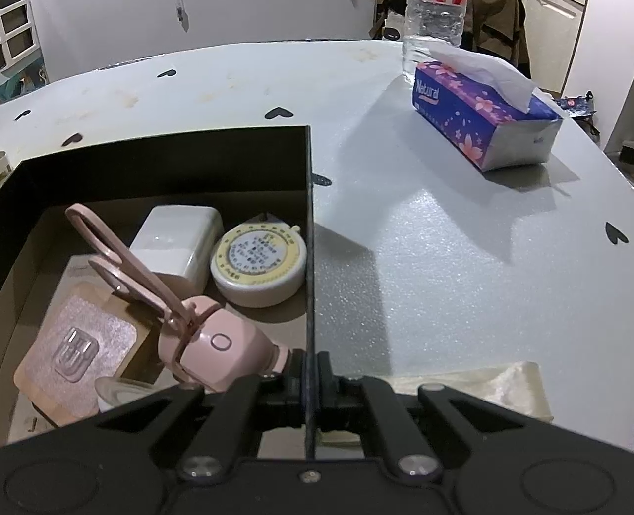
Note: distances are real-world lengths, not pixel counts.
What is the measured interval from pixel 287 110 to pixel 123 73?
31.9 cm

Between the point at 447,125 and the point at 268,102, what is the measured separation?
0.176 metres

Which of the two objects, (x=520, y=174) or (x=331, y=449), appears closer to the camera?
(x=331, y=449)

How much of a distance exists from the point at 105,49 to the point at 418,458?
132.7 cm

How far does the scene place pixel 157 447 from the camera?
58mm

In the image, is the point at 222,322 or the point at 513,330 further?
the point at 513,330

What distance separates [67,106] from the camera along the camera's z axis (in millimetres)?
395

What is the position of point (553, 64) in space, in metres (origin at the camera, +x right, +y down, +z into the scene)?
(1.206, -0.995, 1.405)

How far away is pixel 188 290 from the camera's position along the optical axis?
0.176m

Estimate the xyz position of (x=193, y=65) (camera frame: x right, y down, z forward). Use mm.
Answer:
(-168, -265, 439)

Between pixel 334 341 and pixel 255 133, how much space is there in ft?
0.376

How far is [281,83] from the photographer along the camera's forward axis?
38.2cm

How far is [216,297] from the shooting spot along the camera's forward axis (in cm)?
19.2

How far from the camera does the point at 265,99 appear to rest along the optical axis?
0.354 m

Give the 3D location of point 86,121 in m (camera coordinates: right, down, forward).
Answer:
(-0.272, -0.164, 0.355)

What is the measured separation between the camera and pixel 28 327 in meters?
0.175

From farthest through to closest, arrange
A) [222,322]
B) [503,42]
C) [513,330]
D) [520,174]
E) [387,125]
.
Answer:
[503,42] → [387,125] → [520,174] → [513,330] → [222,322]

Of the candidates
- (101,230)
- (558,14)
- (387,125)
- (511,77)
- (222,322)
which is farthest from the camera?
(558,14)

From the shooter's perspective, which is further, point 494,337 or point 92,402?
point 494,337

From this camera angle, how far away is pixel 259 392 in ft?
0.301

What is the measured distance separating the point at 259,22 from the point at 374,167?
939 millimetres

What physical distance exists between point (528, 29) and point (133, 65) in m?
2.059

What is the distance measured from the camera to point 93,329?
160mm
